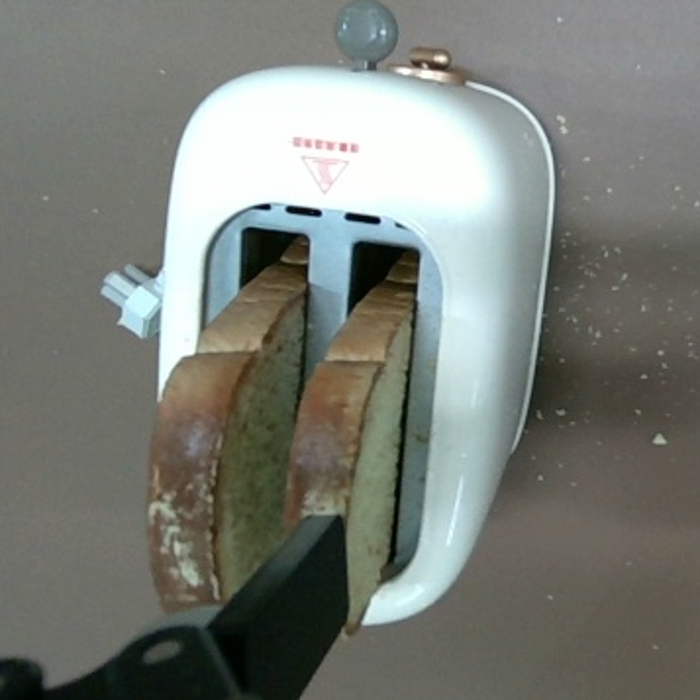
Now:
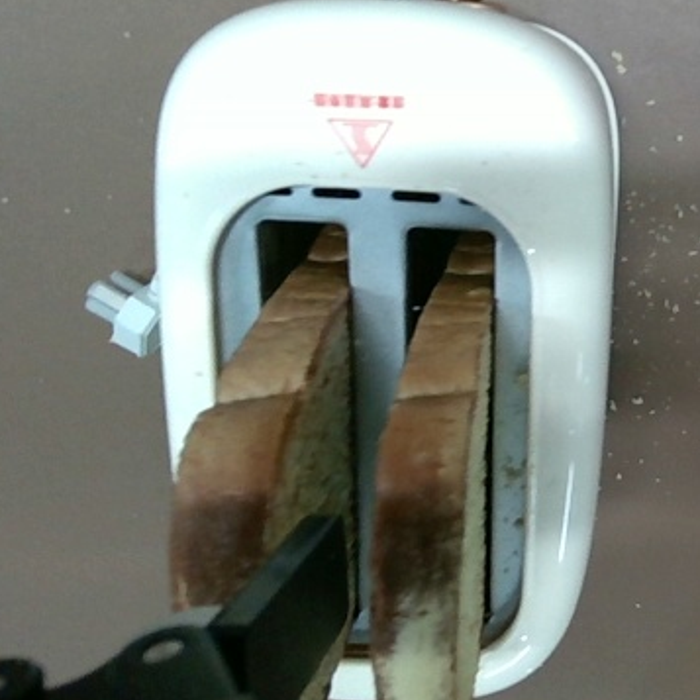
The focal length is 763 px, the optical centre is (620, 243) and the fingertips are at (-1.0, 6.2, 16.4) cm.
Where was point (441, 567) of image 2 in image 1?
[337, 477]
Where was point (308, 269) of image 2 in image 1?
[278, 267]
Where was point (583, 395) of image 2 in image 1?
[479, 380]
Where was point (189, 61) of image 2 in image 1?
[206, 106]
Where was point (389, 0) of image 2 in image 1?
[357, 72]
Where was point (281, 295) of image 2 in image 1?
[254, 283]
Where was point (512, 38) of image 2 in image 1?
[445, 107]
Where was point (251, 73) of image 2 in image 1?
[250, 119]
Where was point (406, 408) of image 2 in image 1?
[329, 366]
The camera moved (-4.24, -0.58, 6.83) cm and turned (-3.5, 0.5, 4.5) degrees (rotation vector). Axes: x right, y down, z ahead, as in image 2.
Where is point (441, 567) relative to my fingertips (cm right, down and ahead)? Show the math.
Same point in image 1: (337, 477)
Lens distortion: small
Corrected for the turn = (337, 477) rotated by (3.5, -0.5, -4.5) degrees = (352, 449)
Shift in y = 449 - 567 = -118 px
Pixels from centre = 449 - 243 = 206 px
Depth = (focal length × move down - pixels from centre × move ahead) / shift = (763 × (-0.58) - 206 × 6.83) / (-118) = (-442.54 - 1406.98) / (-118) = -1849.52 / (-118) = 15.7 cm
Right of the camera = (x - centre x) × depth / focal length = (441 - 620) × 15.7 / 763 = -3.7 cm
Down from the camera = (y - centre y) × depth / focal length = (567 - 243) × 15.7 / 763 = 6.7 cm
Offset = (right, down, depth) - fingertips = (-3.7, 6.7, 15.7) - (-1.0, 6.2, 16.4) = (-2.7, 0.5, -0.7) cm
Between the fingers? maybe
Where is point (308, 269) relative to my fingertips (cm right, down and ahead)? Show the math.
Same point in image 1: (278, 267)
Lens distortion: small
Corrected for the turn = (278, 267) rotated by (3.5, -0.5, -4.5) degrees = (271, 248)
Shift in x = 271 - 308 = -37 px
Pixels from centre = 271 - 620 = -349 px
Depth = (focal length × move right - pixels from centre × move ahead) / shift = (763 × (-4.24) - (-349) × 6.83) / (-37) = (-3235.12 - (-2383.67)) / (-37) = -851.45 / (-37) = 23.0 cm
Right of the camera = (x - centre x) × depth / focal length = (308 - 620) × 23.0 / 763 = -9.4 cm
Down from the camera = (y - centre y) × depth / focal length = (269 - 243) × 23.0 / 763 = 0.8 cm
Offset = (right, down, depth) - fingertips = (-9.4, 0.8, 23.0) - (-1.0, 6.2, 16.4) = (-8.4, -5.4, 6.6) cm
Between the fingers? no
